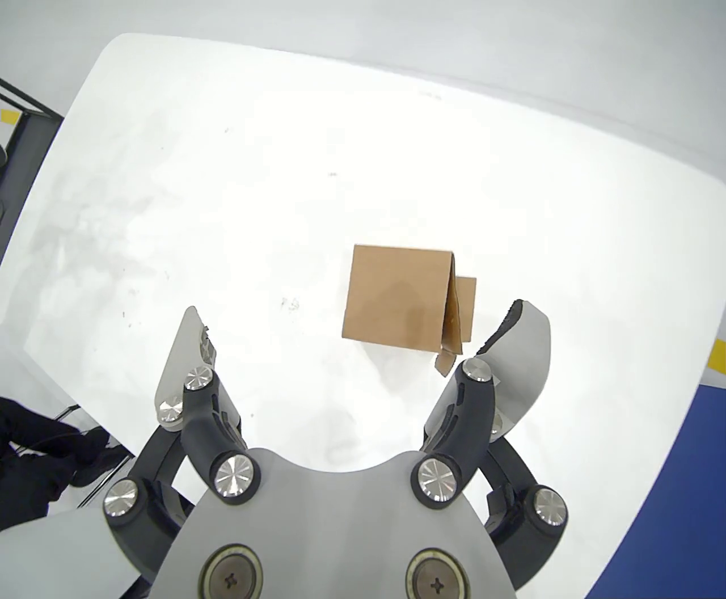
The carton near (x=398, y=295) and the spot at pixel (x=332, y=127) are 0.252 m apart.
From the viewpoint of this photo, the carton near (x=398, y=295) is 0.217 m away.
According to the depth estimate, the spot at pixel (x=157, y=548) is 0.055 m from the camera.
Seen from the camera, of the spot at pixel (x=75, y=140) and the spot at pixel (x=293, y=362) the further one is the spot at pixel (x=75, y=140).
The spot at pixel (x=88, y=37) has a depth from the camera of 1.471 m.
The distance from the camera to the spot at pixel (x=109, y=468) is 0.842 m.
